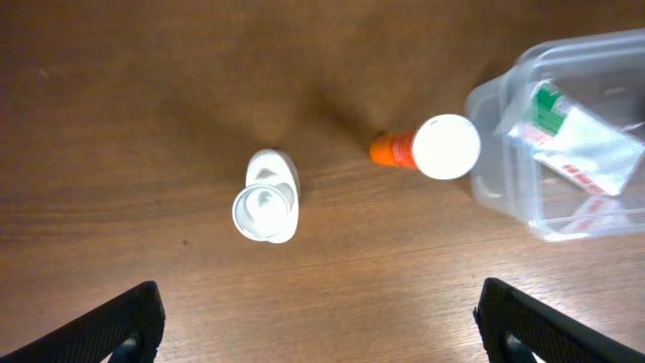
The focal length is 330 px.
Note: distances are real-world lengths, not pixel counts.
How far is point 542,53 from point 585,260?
23.5cm

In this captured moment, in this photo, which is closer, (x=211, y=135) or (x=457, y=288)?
(x=211, y=135)

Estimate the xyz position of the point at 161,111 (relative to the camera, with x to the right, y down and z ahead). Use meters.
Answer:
(-0.148, -0.065, 0.298)

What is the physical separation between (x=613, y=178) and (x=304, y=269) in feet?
0.962

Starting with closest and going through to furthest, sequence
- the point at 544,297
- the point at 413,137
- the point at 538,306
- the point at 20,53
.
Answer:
the point at 538,306
the point at 413,137
the point at 20,53
the point at 544,297

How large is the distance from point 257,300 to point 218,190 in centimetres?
11.3

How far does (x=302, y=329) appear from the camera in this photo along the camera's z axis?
1.054 feet

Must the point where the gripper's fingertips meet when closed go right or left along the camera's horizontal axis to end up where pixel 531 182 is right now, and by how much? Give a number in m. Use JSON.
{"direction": "right", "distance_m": 0.143}

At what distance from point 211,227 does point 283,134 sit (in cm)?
11.1

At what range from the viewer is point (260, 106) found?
0.991 feet

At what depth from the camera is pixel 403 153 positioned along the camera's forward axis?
20.6cm

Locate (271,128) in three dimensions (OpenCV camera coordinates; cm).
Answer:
(-4.9, -5.0, 30.4)

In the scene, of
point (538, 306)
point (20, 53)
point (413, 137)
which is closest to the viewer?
point (538, 306)

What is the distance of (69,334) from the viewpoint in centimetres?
6.4

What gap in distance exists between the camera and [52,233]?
0.987 ft

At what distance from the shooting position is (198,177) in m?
0.304

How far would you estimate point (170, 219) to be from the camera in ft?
1.003

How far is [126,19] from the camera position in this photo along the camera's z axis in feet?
0.952

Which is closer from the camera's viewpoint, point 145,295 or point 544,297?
point 145,295

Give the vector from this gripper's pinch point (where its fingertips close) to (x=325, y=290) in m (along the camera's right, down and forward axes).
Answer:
(0.002, 0.072, 0.224)

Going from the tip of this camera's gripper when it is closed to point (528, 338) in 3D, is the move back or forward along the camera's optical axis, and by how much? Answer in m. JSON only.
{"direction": "back", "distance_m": 0.022}

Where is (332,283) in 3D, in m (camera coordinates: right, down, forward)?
(0.008, 0.099, 0.319)

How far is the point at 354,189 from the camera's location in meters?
0.313

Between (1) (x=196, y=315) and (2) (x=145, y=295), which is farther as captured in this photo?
(1) (x=196, y=315)

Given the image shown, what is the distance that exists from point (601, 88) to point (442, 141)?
258mm

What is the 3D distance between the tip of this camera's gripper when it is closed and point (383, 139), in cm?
19.7

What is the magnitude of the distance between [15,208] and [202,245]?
6.78 inches
